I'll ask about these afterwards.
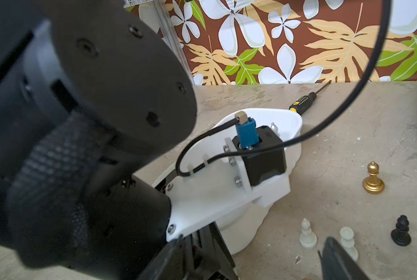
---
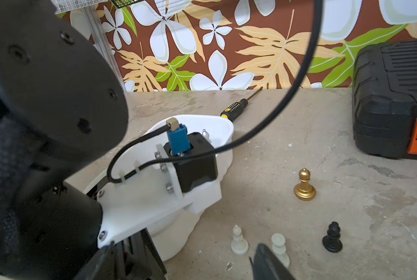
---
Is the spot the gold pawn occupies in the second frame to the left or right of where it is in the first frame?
left

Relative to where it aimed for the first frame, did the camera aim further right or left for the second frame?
right

